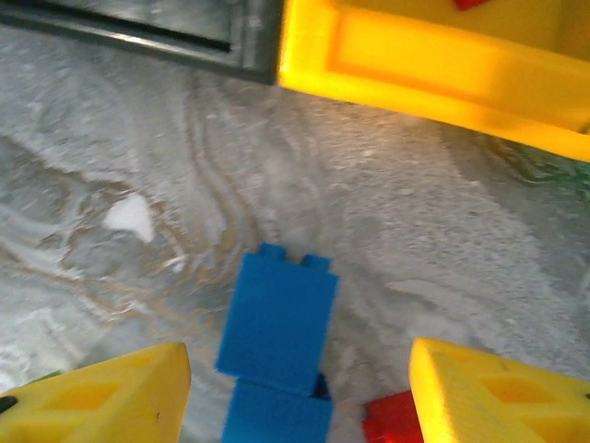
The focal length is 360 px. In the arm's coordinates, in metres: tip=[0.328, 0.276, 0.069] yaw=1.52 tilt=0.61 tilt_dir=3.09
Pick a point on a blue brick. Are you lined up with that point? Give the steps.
Blue brick: pixel (271, 348)
Spot straight below the gripper: (300, 346)
Error right in the picture ≈ -0.009 m
Error up in the picture ≈ 0.000 m
Picture right, in the arm's axes = (cos(yaw), sin(yaw)) = (cos(1.52), sin(1.52)) = (0.051, 0.999)
Picture up, in the arm's axes = (-sin(yaw), cos(yaw)) = (-0.999, 0.051)
Move = error right × picture right + error up × picture up = -0.009 × (0.051, 0.999) + 0.000 × (-0.999, 0.051) = (0.000, -0.009) m
Goal = tip + move = (0.328, 0.276) + (0.000, -0.009) = (0.328, 0.267) m
Distance to move = √(0.000² + (-0.009)²) = 0.009 m
Lined up (within 0.02 m)? 0.009 < 0.02, so yes
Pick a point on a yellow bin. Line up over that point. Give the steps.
Yellow bin: pixel (499, 68)
Spot straight below the gripper: (300, 346)
Error right in the picture ≈ 0.065 m
Error up in the picture ≈ 0.084 m
Picture right, in the arm's axes = (cos(yaw), sin(yaw)) = (cos(1.52), sin(1.52)) = (0.051, 0.999)
Picture up, in the arm's axes = (-sin(yaw), cos(yaw)) = (-0.999, 0.051)
Move = error right × picture right + error up × picture up = 0.065 × (0.051, 0.999) + 0.084 × (-0.999, 0.051) = (-0.081, 0.069) m
Goal = tip + move = (0.328, 0.276) + (-0.081, 0.069) = (0.247, 0.345) m
Distance to move = √((-0.081)² + 0.069²) = 0.106 m
Lined up to begin with (within 0.02 m)? 0.106 ≥ 0.02, so no
